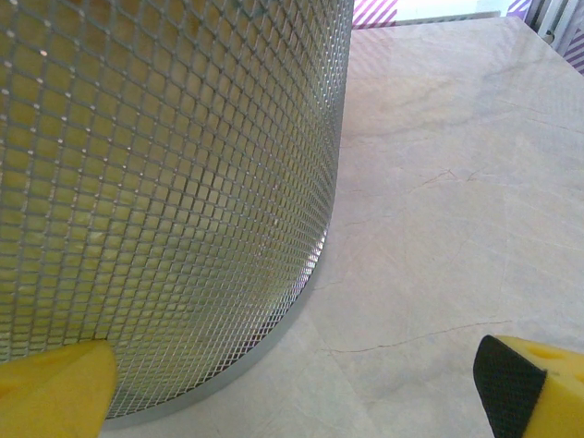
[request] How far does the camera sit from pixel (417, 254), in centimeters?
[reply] about 19.5 cm
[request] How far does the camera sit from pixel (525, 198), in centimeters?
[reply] about 21.5 cm
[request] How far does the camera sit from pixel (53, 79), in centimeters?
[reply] about 5.6 cm
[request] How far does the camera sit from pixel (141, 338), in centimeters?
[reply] about 10.1 cm
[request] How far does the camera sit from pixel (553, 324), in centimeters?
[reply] about 16.4 cm
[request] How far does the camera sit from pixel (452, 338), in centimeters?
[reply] about 16.3 cm
